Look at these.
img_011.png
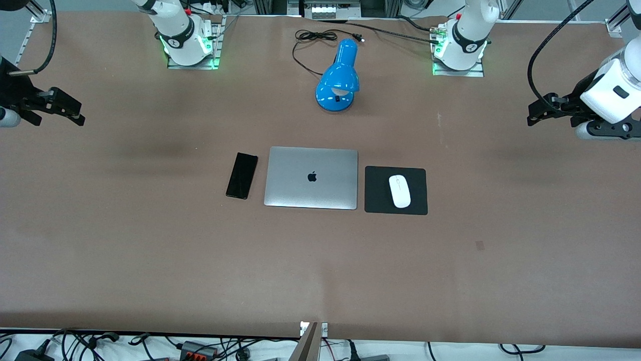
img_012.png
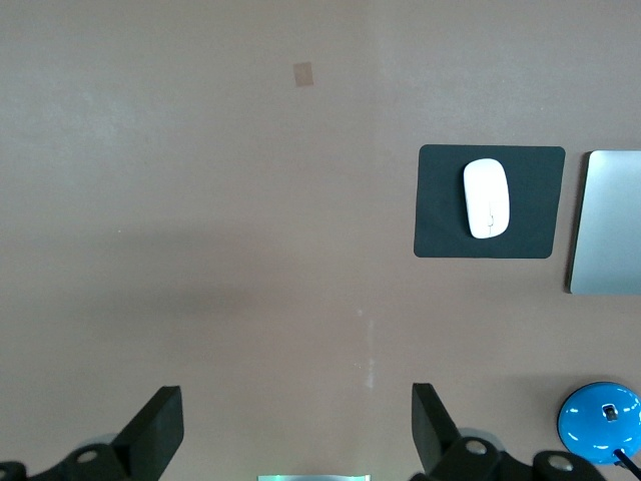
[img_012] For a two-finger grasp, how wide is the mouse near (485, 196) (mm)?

58 mm.

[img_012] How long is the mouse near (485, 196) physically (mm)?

109 mm.

